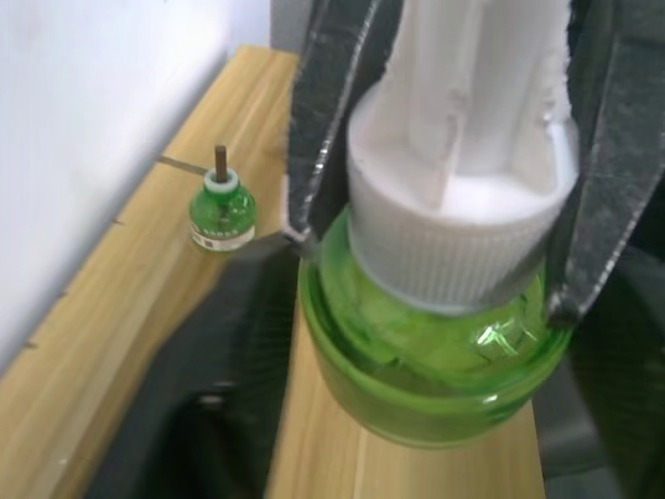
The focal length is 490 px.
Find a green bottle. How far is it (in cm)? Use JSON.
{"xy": [223, 211], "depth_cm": 32.9}
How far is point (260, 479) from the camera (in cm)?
6.7
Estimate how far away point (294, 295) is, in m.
0.066
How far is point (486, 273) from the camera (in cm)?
6.2
